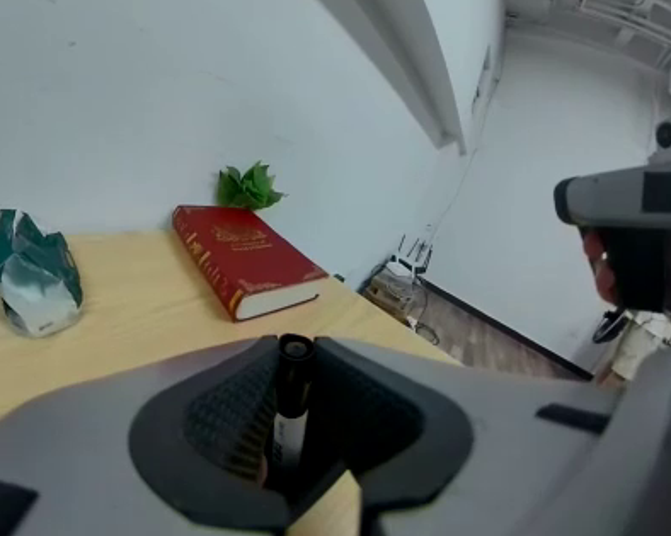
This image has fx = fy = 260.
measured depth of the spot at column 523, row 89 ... 2.11 m
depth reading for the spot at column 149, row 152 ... 0.34 m
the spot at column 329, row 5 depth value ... 0.44 m
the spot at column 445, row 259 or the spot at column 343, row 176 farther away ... the spot at column 445, row 259
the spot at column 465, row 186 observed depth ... 2.57 m
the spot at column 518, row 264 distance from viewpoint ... 2.53 m
